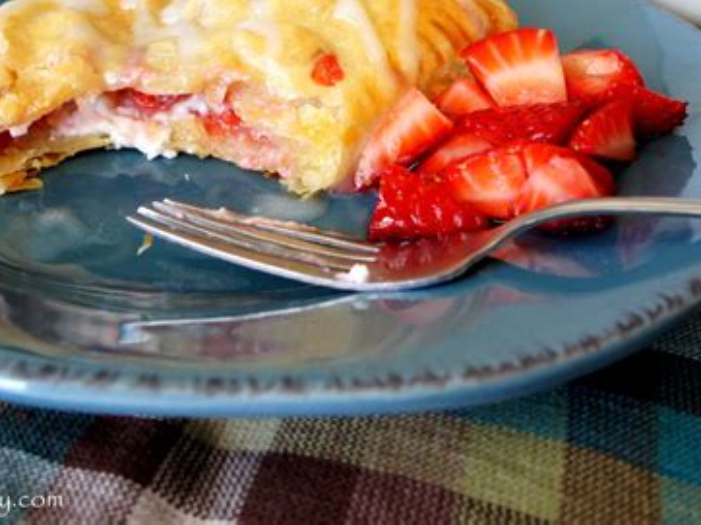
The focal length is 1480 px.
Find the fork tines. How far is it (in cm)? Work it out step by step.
Location: (256, 241)
Edge pixels: (128, 217), (372, 262)
Size in the image = √((372 - 128)² + (262 - 217)²) = 248 px
Physical size ≈ 4.6 cm
Depth = focal length · physical size / size in the image = 1480 · 4.6 / 248 = 27.5 cm
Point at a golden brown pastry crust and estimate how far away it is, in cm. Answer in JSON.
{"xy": [206, 45], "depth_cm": 31.6}
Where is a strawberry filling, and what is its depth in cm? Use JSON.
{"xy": [144, 128], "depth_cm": 32.6}
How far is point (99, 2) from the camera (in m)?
0.323
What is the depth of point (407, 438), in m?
0.244
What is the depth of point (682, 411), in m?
0.250
